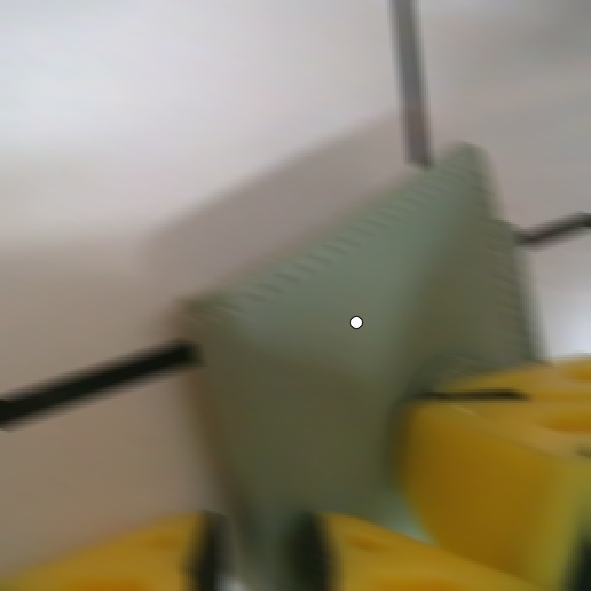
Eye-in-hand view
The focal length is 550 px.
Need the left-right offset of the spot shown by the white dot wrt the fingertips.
Right 15 millimetres
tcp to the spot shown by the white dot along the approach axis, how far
14 millimetres
